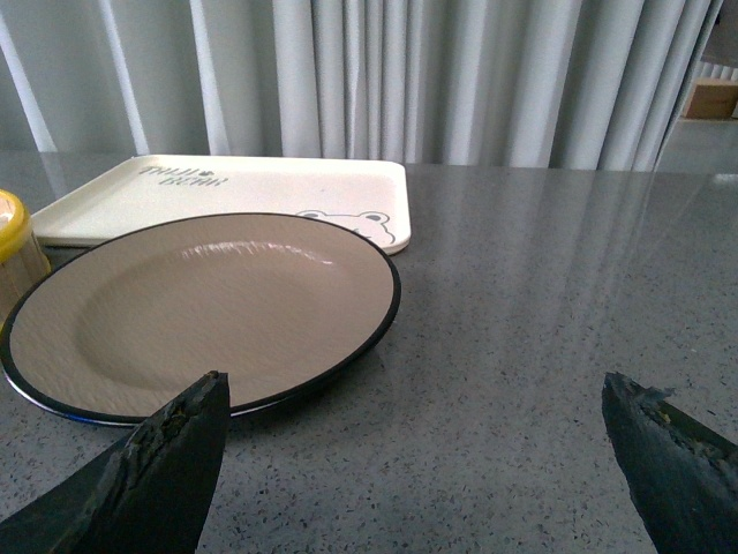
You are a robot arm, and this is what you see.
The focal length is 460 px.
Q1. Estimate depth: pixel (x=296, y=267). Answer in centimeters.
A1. 35.2

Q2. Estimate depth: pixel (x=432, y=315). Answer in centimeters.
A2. 35.2

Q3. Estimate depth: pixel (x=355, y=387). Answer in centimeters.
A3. 28.2

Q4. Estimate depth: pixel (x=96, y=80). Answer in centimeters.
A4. 70.2

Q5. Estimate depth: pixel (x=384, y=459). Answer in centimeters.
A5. 23.7

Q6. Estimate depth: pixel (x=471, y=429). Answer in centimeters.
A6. 25.5

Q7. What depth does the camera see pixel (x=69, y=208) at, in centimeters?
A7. 51.0

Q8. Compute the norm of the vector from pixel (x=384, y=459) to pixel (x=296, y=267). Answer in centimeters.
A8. 16.7

